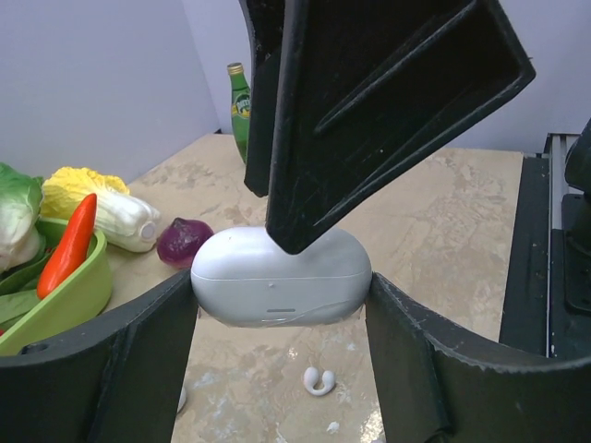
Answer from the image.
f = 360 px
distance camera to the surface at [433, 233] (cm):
46.1
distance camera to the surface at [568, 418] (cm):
4.3
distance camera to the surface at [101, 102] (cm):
67.0
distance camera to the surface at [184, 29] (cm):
80.4
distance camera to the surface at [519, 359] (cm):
6.6
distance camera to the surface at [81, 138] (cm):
65.1
